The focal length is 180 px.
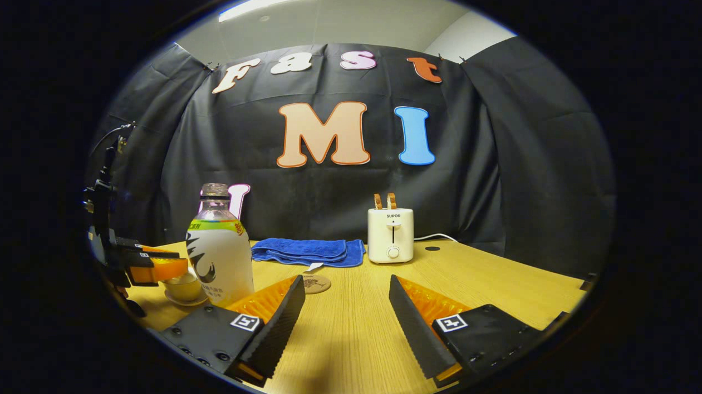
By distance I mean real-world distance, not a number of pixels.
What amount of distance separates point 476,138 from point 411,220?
0.624 m

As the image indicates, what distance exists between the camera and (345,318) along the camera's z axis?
0.215 m

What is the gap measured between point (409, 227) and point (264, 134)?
0.719 metres

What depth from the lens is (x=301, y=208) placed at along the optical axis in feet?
2.361

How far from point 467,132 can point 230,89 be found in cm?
127.9

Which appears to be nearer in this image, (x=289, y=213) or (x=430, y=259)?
(x=430, y=259)

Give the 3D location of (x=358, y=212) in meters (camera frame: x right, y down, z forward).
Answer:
(0.031, 0.069, 0.711)

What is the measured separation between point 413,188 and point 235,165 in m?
0.792

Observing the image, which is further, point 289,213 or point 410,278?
point 289,213

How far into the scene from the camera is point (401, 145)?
70.0 cm

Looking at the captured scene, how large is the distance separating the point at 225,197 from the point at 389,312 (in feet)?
0.963

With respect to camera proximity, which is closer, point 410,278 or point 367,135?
point 410,278

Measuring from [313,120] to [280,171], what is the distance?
0.288m

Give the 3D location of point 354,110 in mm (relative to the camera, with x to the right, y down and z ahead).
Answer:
(14, -434, 700)

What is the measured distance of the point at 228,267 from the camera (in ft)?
0.371

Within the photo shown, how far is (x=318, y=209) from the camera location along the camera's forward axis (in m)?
0.720

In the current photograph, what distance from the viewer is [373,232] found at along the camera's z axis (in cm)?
47.4

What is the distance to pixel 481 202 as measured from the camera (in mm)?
642

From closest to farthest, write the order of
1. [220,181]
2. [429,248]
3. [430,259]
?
[430,259], [429,248], [220,181]

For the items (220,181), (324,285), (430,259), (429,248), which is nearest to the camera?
(324,285)

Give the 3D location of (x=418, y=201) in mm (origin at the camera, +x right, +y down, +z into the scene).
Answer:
(274, 20, 688)

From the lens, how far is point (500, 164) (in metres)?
0.602

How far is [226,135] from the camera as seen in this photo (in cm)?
67.0
